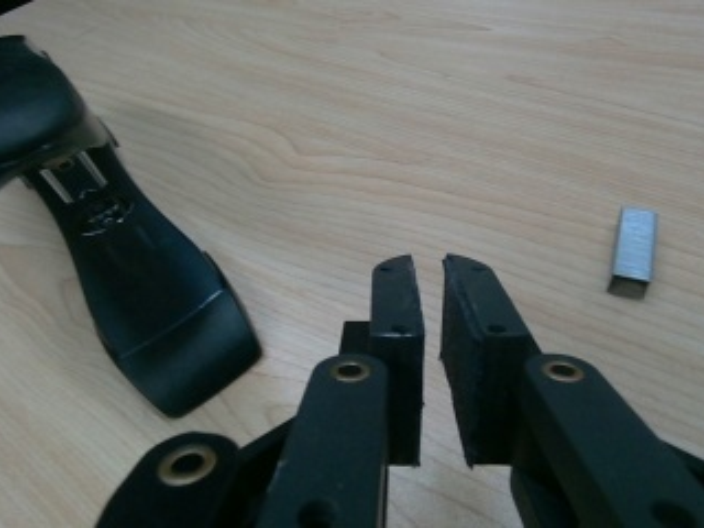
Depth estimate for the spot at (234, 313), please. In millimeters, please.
176 millimeters
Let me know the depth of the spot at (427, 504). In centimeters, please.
13.4 centimeters
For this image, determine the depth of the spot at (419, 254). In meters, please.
0.196 meters
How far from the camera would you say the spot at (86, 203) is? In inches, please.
8.5 inches
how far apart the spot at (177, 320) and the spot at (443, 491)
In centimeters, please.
10.8 centimeters
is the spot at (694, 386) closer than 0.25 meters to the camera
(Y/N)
Y
